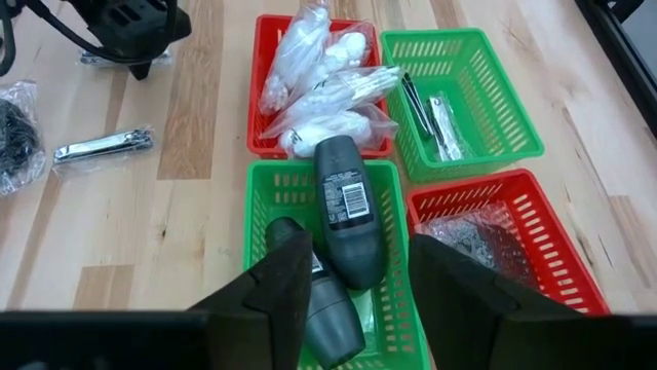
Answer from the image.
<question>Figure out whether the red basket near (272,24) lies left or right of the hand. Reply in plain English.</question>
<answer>Confirmed: left.</answer>
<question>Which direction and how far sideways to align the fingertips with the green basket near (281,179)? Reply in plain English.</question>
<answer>For the green basket near (281,179): 4.7 centimeters to the left.</answer>
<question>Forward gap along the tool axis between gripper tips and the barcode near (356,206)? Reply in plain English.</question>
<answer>Around 11.5 centimeters forward.</answer>
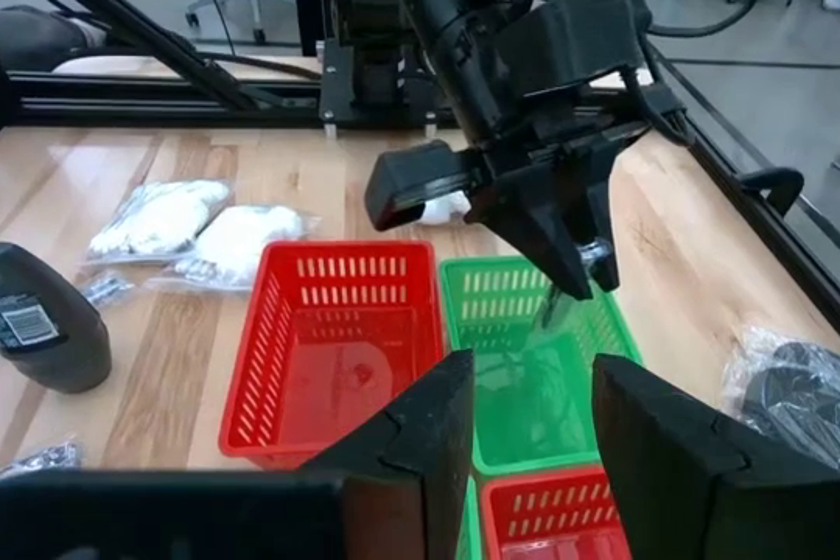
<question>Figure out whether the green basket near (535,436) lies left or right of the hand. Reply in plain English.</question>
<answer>Confirmed: right.</answer>
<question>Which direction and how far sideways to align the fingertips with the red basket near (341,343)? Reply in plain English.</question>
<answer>For the red basket near (341,343): 11.4 centimeters to the left.</answer>
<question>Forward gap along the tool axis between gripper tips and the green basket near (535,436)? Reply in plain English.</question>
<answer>Around 17.1 centimeters forward.</answer>
